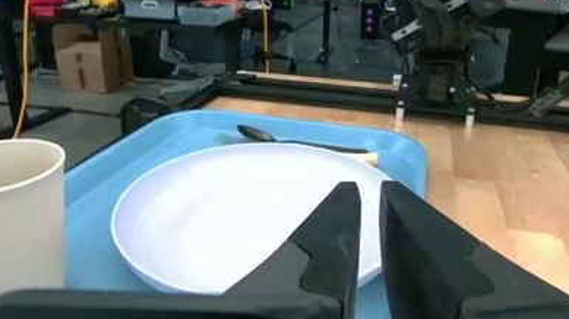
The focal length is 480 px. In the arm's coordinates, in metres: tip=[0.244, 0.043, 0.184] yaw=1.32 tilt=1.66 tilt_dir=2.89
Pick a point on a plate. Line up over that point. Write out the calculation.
Plate: at (217, 217)
Going straight down, the gripper lands: below the image
Gap right in the image ≈ -0.101 m
Gap up in the image ≈ 0.306 m
Image right, in the arm's axes = (cos(yaw), sin(yaw)) = (cos(1.32), sin(1.32)) = (0.248, 0.969)
Image up, in the arm's axes = (-sin(yaw), cos(yaw)) = (-0.969, 0.248)
Move = gap right * image right + gap up * image up = -0.101 * (0.248, 0.969) + 0.306 * (-0.969, 0.248) = (-0.322, -0.022) m
New position = tip + move = (0.244, 0.043) + (-0.322, -0.022) = (-0.078, 0.021) m
Distance to move = sqrt((-0.322)^2 + (-0.022)^2) = 0.323 m
Lined up before the move (within 0.02 m)? 0.323 >= 0.02, so no
